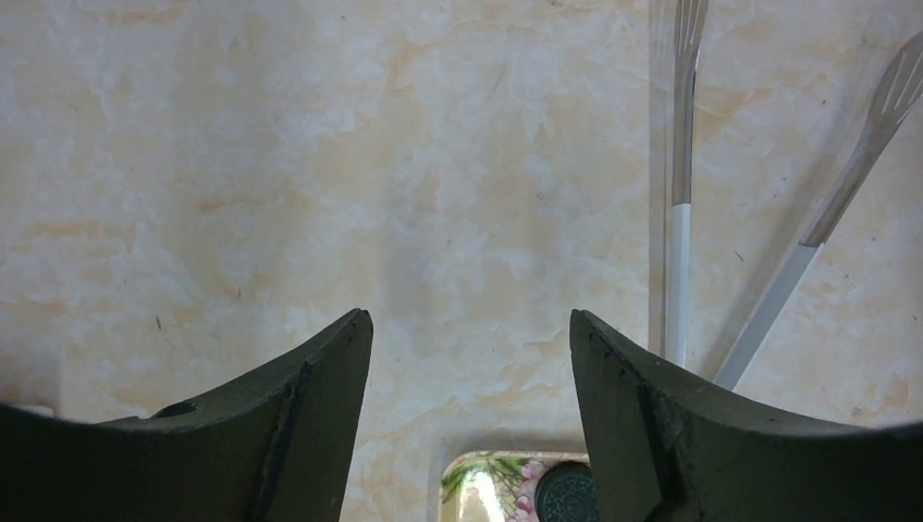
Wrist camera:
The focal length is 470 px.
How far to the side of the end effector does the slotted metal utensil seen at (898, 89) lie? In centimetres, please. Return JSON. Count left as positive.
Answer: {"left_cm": -26.9}
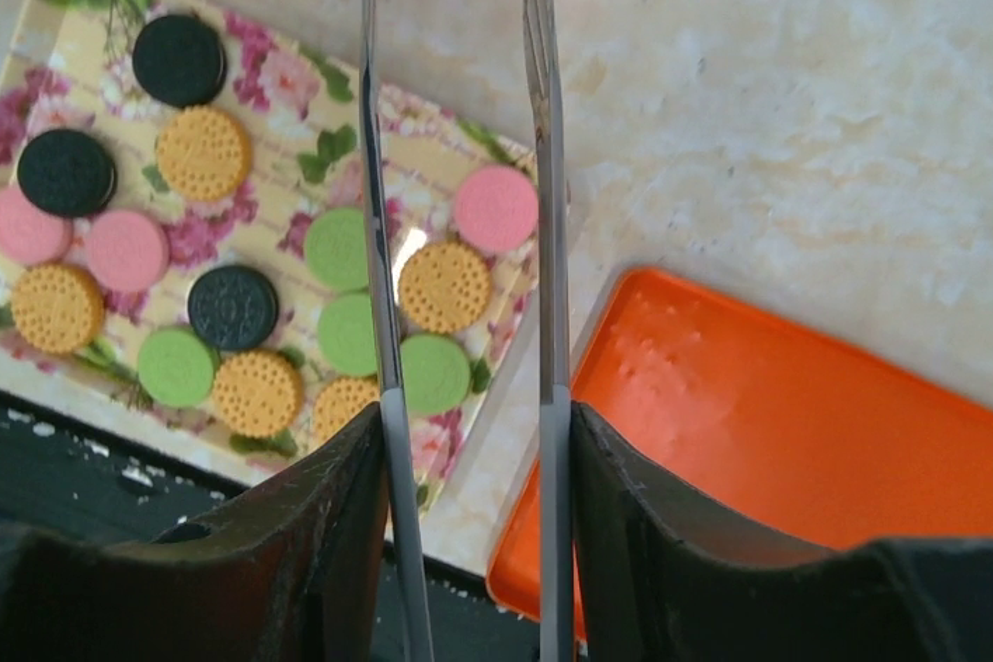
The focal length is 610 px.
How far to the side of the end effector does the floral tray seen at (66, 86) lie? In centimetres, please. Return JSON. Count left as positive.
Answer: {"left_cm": 22.6}
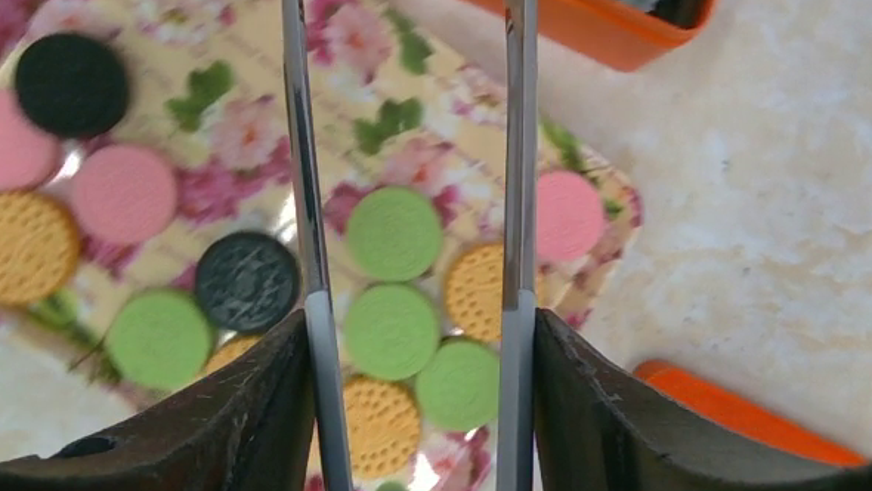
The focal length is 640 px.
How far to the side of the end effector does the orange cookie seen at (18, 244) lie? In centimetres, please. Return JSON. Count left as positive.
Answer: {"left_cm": 18.1}
